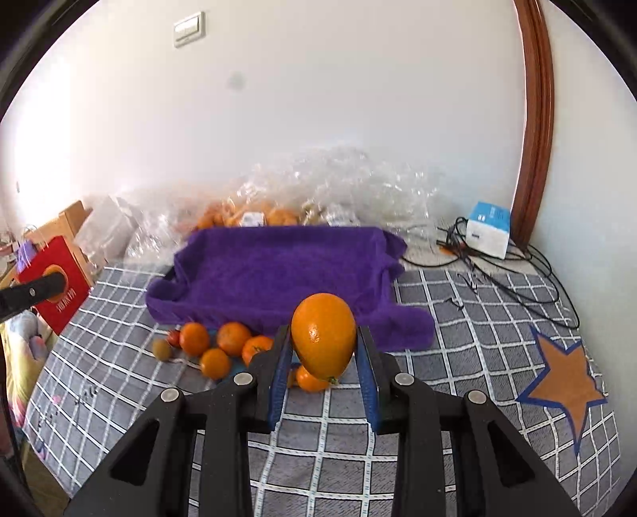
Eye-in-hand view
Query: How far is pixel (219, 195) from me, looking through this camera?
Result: 560 mm
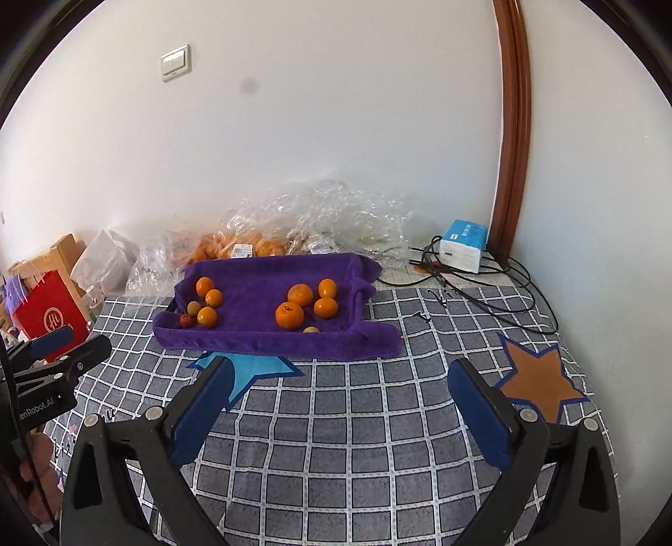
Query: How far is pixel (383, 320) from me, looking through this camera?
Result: 388 mm
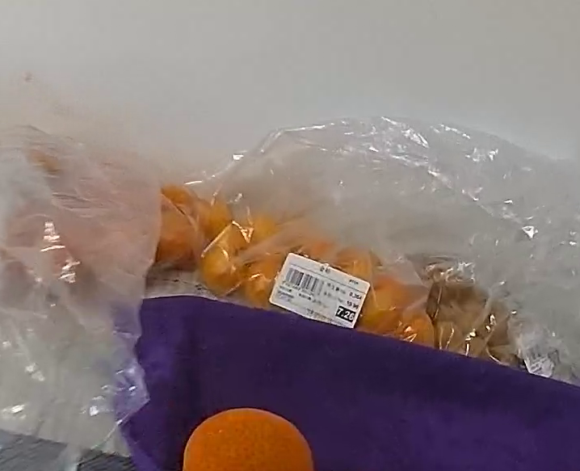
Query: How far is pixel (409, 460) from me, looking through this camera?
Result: 242 mm
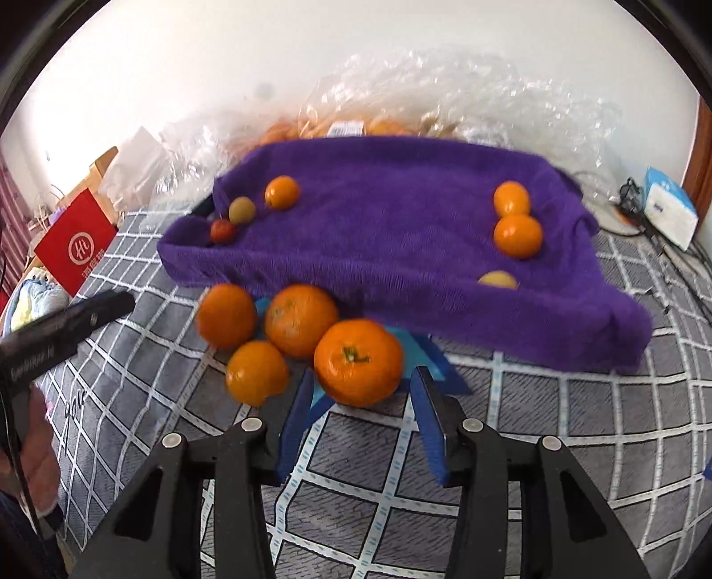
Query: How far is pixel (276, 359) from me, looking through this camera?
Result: 129 mm
